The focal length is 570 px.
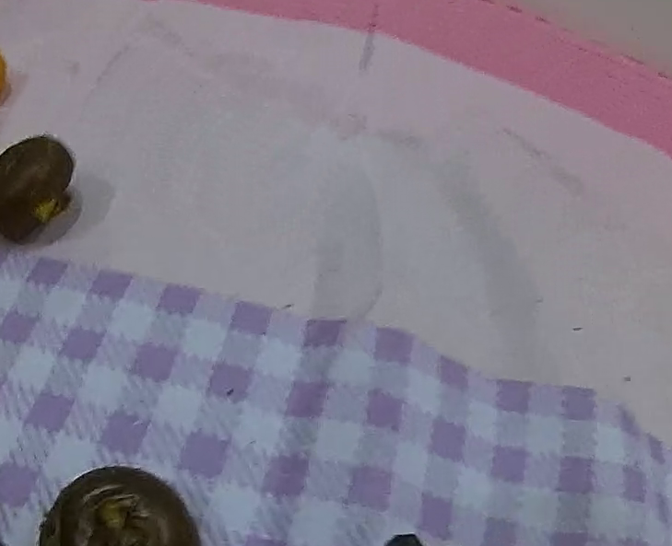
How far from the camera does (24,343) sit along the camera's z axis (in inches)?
6.60

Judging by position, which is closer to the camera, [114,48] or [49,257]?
[49,257]

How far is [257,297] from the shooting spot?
19.9 centimetres

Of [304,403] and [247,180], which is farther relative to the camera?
[247,180]

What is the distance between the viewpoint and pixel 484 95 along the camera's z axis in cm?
33.5

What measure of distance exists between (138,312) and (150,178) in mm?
71

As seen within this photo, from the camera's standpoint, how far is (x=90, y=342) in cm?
17.4

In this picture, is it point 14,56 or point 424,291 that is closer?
point 424,291

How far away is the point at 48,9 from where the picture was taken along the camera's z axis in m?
0.328

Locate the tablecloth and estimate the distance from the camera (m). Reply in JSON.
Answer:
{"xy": [384, 227], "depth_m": 0.235}

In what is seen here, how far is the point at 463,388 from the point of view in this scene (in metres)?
0.192

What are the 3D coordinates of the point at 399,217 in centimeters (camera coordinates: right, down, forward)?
(2.7, -2.4, 24.0)

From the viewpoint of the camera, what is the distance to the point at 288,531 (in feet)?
0.483

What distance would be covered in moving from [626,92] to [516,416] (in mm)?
351

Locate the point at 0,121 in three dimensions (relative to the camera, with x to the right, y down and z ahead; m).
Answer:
(-0.159, -0.083, 0.241)

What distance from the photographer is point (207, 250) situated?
209mm

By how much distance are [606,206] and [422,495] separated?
0.208 metres

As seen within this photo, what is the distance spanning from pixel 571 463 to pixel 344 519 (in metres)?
0.085
